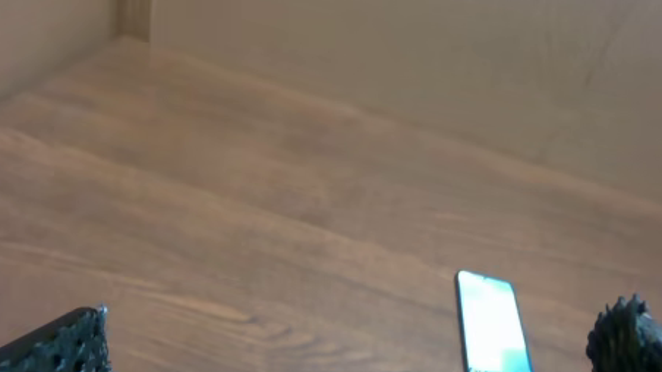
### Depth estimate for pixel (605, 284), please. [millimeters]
677 mm.

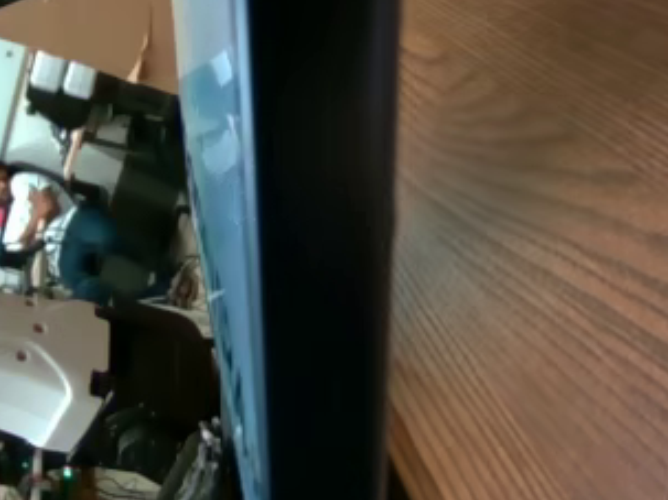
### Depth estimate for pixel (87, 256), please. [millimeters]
3591 mm.

